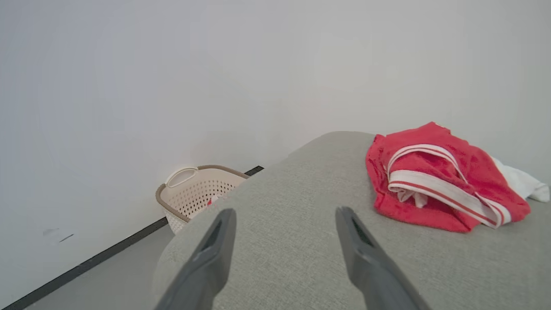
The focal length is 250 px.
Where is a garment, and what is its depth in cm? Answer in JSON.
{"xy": [425, 165], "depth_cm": 30.5}
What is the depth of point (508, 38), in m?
0.490
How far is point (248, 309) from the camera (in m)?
0.235
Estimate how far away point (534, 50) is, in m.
0.476
